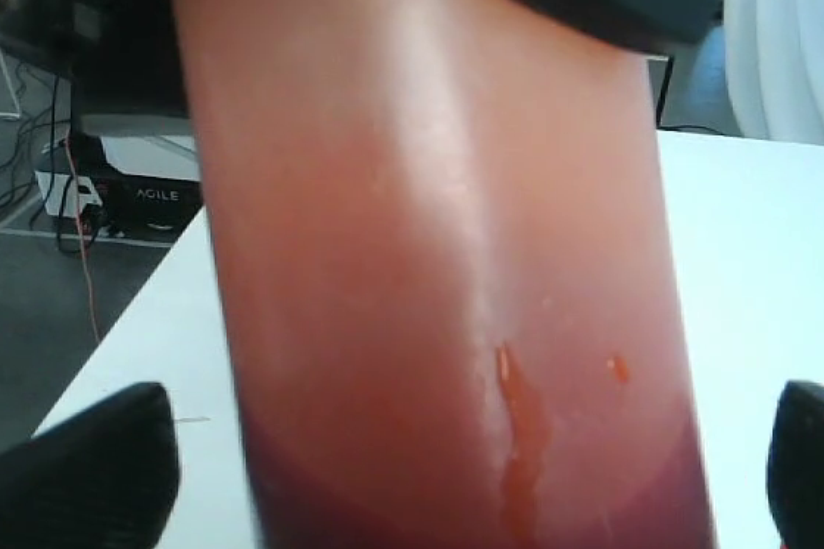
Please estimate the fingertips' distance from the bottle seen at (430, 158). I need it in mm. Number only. 62
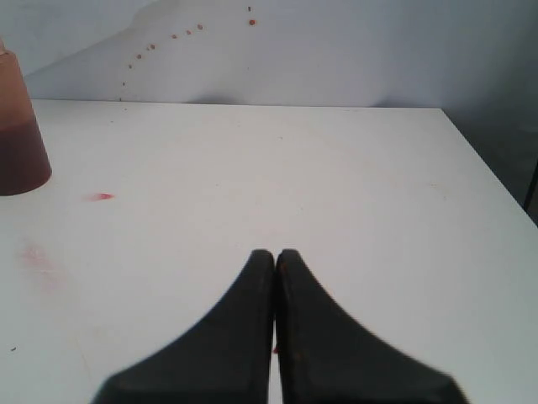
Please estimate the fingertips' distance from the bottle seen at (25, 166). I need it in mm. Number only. 420
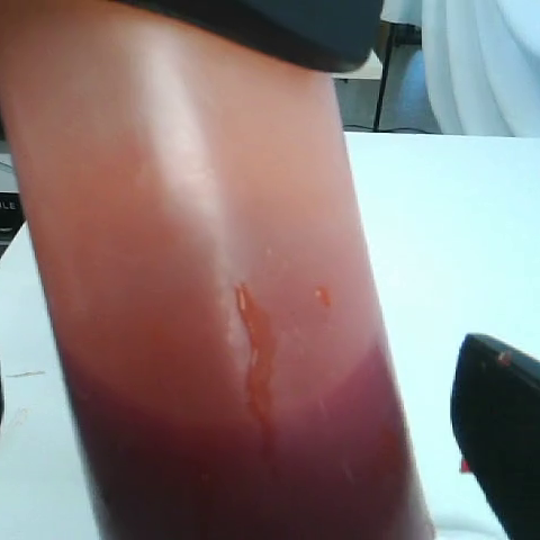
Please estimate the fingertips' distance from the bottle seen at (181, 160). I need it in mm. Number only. 60
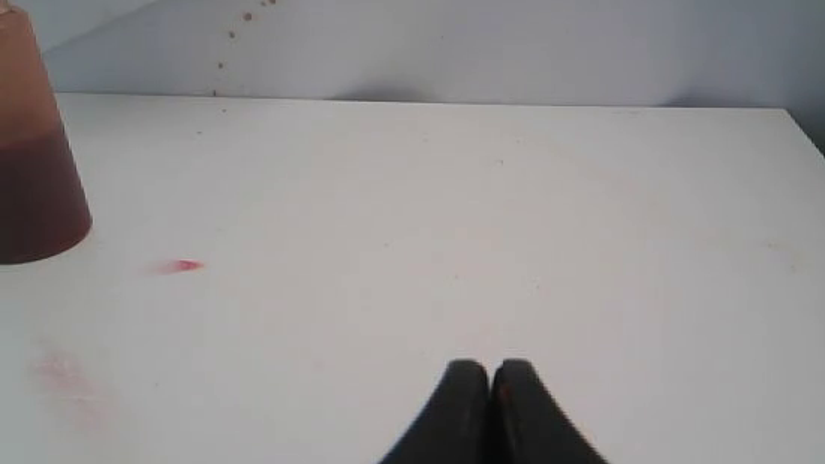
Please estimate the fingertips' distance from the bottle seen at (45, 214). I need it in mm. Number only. 422
